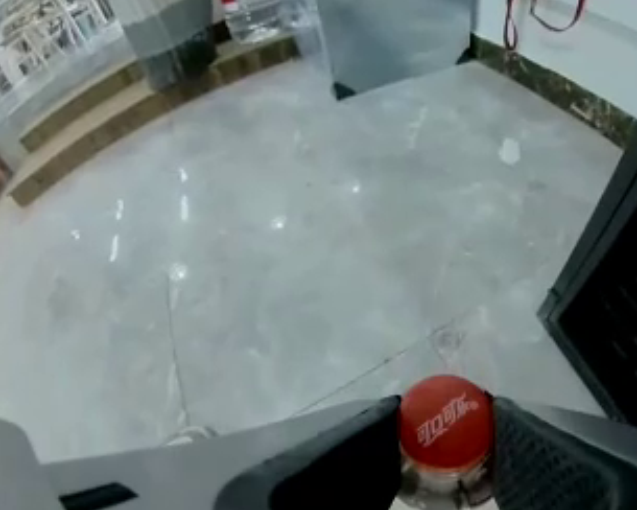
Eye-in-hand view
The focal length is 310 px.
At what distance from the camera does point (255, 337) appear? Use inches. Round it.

about 22 inches

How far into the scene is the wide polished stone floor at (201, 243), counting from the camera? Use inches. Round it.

about 29 inches

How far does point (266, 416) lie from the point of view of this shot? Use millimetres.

about 472 millimetres

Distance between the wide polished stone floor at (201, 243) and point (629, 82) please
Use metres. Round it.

about 1.04 metres

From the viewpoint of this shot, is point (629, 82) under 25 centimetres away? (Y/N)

N

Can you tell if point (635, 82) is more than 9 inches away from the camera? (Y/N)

Y

